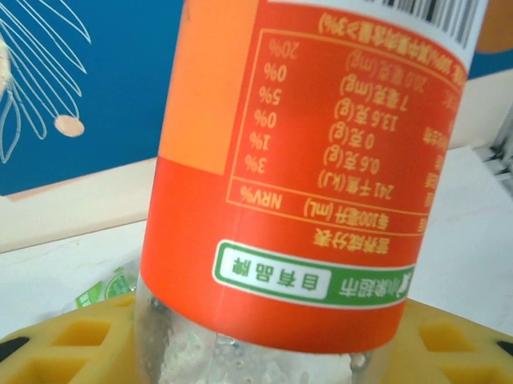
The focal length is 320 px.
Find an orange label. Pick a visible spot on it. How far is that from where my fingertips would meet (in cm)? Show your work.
Where the fingertips would meet: pixel (259, 304), depth ≈ 9.4 cm
Orange label: pixel (287, 226), depth ≈ 5.4 cm
Forward = object depth − fingertip depth = 5.4 − 9.4 = -4.0 cm
Right of the fingertips ≈ 0.4 cm
Down from the fingertips ≈ -2.8 cm
Total distance = √(forward² + right² + down²) = √((-4.0)² + 0.4² + (-2.8)²) = 4.9 cm
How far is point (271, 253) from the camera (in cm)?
5.5
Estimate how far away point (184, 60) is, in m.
0.063
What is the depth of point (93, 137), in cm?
43.1
